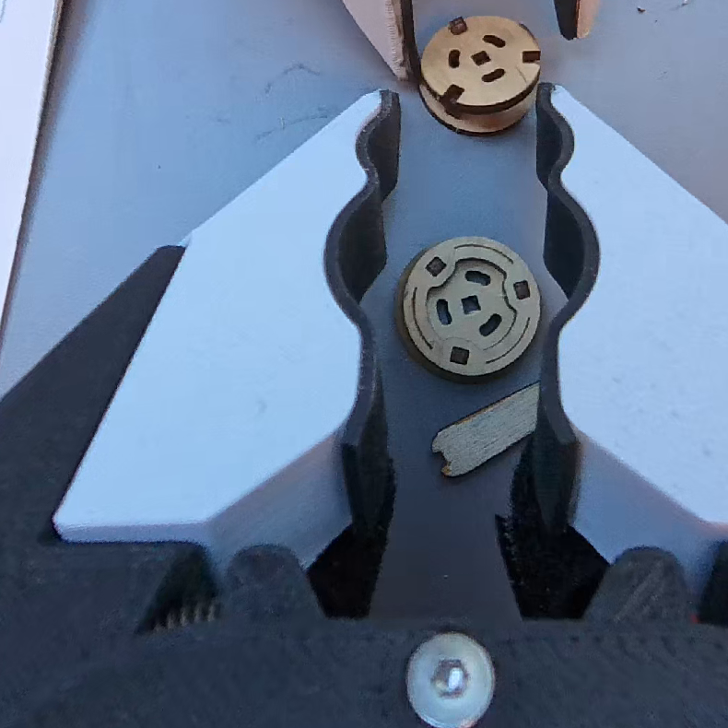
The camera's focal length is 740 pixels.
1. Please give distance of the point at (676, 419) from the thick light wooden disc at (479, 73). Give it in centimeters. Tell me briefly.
Best guess: 9.3 cm.
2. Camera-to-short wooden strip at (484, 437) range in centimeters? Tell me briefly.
Close to 14.6 cm.
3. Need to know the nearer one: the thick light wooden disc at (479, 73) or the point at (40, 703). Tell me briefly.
Looks like the point at (40, 703).
